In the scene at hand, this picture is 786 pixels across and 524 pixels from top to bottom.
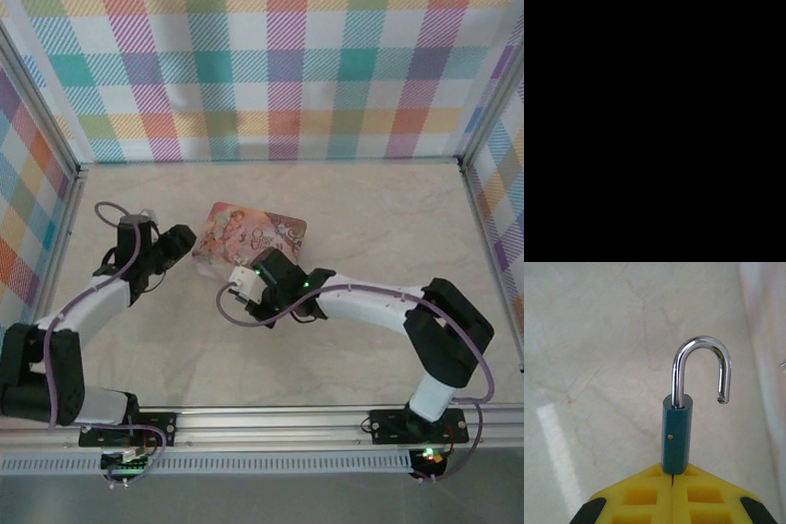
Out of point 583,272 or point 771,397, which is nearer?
point 771,397

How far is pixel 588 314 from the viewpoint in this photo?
183 mm

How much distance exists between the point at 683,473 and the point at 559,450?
0.383 feet

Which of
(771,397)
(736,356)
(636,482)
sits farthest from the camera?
(736,356)

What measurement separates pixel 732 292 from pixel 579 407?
6.35 inches

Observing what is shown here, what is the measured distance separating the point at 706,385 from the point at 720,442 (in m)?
0.046

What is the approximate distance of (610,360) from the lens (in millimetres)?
175

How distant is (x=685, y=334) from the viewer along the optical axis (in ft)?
0.582

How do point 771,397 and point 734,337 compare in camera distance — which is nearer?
point 771,397

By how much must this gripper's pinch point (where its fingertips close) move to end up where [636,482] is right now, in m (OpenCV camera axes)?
(-0.014, -0.005, -0.019)

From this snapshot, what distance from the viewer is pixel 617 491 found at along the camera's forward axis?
0.225 feet

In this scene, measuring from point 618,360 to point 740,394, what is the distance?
0.101m

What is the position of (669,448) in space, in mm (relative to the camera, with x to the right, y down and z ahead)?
(5, 20, 77)

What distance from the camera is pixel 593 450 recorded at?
0.162 metres

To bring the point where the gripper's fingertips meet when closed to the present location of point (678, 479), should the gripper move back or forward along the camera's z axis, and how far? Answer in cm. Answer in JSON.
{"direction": "back", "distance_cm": 1.8}

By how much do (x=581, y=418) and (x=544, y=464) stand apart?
1.65 inches

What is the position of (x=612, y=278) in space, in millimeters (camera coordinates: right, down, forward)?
(-37, -99, 189)

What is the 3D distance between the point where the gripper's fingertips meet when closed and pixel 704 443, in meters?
0.074

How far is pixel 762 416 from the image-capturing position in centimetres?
16.3

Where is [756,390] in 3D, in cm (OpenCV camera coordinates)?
(8.1, -0.2, 16.7)

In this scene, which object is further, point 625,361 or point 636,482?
point 625,361

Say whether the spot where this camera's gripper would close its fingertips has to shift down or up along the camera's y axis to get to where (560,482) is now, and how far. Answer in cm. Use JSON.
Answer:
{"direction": "down", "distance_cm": 2.9}

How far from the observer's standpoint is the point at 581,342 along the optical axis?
178 millimetres

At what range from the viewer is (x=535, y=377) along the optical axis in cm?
17.4

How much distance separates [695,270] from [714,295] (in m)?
0.029

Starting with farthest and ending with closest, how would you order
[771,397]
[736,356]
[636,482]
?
[736,356] → [771,397] → [636,482]

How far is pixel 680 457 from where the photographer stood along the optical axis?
7.7cm
